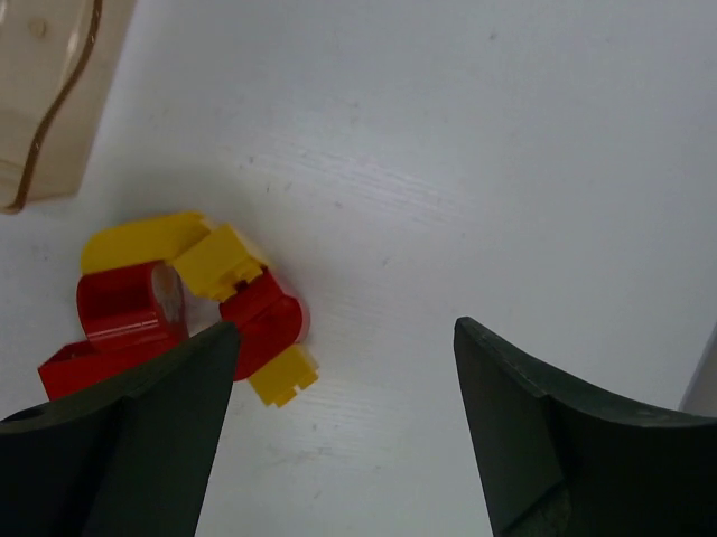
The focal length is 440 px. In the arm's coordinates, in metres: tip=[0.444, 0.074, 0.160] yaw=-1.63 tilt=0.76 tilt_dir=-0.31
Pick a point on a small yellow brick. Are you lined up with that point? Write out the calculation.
Small yellow brick: at (292, 369)
Spot straight below the gripper: (303, 274)
Gap right in the picture ≈ -0.011 m
Gap up in the picture ≈ -0.046 m
Picture right, in the arm's axes = (cos(yaw), sin(yaw)) = (cos(-1.63), sin(-1.63)) = (-0.059, -0.998)
Picture up, in the arm's axes = (-sin(yaw), cos(yaw)) = (0.998, -0.059)
Move = gap right * picture right + gap up * picture up = -0.011 * (-0.059, -0.998) + (-0.046) * (0.998, -0.059) = (-0.045, 0.014) m
Target = tip + move = (0.444, 0.074) + (-0.045, 0.014) = (0.399, 0.088) m
Length of the move = sqrt((-0.045)^2 + 0.014^2) = 0.047 m
Lined up (within 0.02 m)? 0.047 >= 0.02, so no
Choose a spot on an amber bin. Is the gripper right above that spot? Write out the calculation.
Amber bin: at (61, 47)
Spot straight below the gripper: (303, 274)
Gap right in the picture ≈ -0.120 m
Gap up in the picture ≈ 0.122 m
Picture right, in the arm's axes = (cos(yaw), sin(yaw)) = (cos(-1.63), sin(-1.63)) = (-0.059, -0.998)
Picture up, in the arm's axes = (-sin(yaw), cos(yaw)) = (0.998, -0.059)
Move = gap right * picture right + gap up * picture up = -0.120 * (-0.059, -0.998) + 0.122 * (0.998, -0.059) = (0.129, 0.113) m
Target = tip + move = (0.444, 0.074) + (0.129, 0.113) = (0.573, 0.187) m
Length of the move = sqrt(0.129^2 + 0.113^2) = 0.171 m
Lined up (within 0.02 m)? 0.171 >= 0.02, so no
